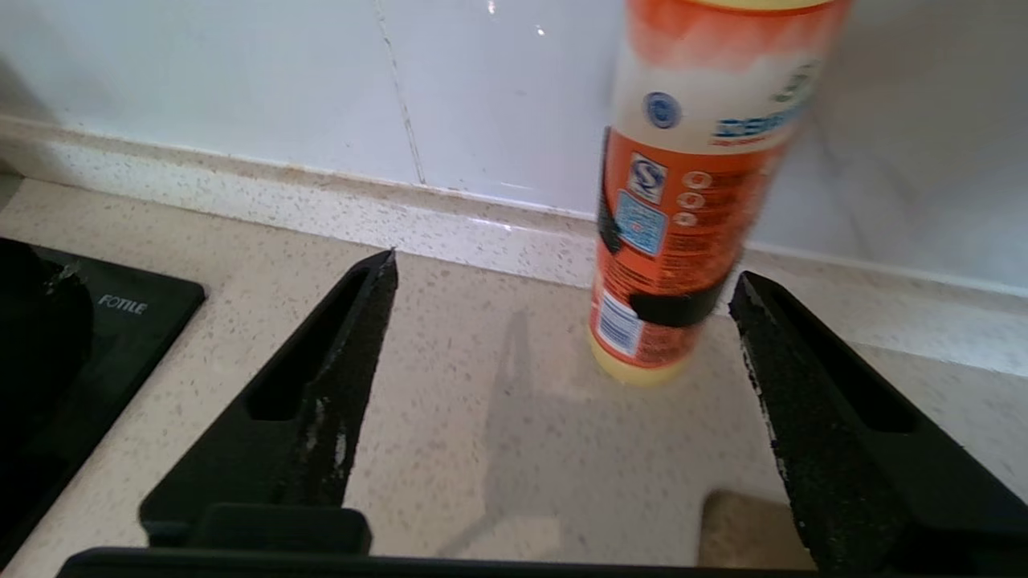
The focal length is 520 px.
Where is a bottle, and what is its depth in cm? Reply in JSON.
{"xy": [723, 57], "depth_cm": 11.5}
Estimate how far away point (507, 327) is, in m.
0.279
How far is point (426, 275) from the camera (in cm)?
30.1
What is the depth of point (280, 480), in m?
0.068
